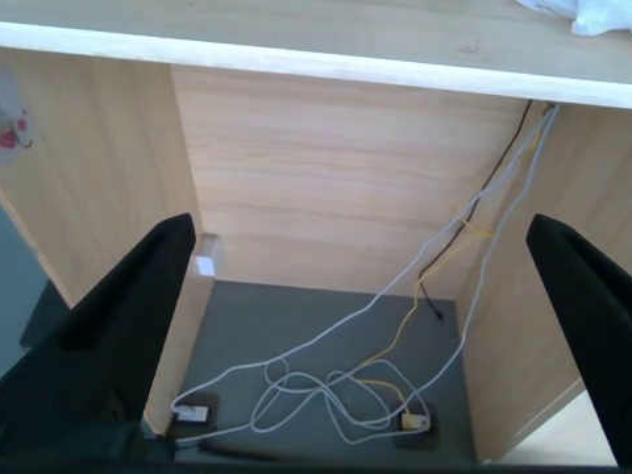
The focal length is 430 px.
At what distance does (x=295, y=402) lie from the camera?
1.161m

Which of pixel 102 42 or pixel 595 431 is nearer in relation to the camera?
pixel 102 42

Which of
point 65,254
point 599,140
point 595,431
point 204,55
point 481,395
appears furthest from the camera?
point 481,395

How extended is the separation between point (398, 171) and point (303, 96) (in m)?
0.283

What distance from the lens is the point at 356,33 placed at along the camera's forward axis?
32.9cm

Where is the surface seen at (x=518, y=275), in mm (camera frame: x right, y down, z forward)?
(448, 87, 961)

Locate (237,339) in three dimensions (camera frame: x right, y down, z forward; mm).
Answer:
(-223, 294, 1270)

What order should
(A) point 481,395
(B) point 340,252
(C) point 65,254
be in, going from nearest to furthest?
(C) point 65,254
(A) point 481,395
(B) point 340,252

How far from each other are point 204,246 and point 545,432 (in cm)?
91.1

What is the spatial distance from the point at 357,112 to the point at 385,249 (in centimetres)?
43.1

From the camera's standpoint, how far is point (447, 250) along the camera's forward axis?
1208 mm

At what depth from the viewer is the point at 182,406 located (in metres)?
1.134

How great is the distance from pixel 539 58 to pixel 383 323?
1.068m

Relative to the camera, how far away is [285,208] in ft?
3.783

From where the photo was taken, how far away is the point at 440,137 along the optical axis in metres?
0.959

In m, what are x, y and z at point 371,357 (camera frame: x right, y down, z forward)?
(0.160, 0.343, 1.242)

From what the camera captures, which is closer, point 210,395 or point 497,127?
point 497,127

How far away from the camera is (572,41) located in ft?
1.125

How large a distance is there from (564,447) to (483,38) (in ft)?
2.860

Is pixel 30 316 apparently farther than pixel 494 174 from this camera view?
Yes

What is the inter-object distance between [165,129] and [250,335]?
0.633 metres

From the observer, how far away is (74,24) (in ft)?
1.000

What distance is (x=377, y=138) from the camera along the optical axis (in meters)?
0.979
